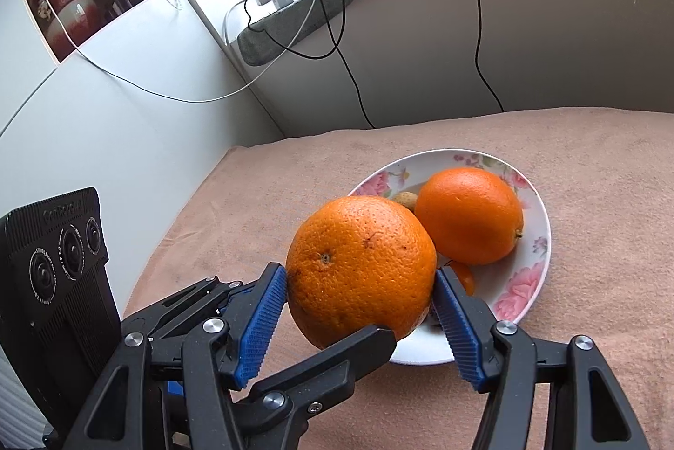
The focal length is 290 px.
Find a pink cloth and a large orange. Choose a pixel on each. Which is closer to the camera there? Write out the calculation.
Pink cloth: at (396, 420), depth ≈ 14.1 cm
Large orange: at (363, 259), depth ≈ 10.3 cm
Depths: 10.3 < 14.1
Closer to the camera: large orange
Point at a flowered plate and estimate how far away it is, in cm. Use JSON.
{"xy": [508, 284], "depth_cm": 15.9}
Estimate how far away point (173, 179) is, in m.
0.458
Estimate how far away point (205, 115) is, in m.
0.511
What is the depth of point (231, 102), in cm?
56.3
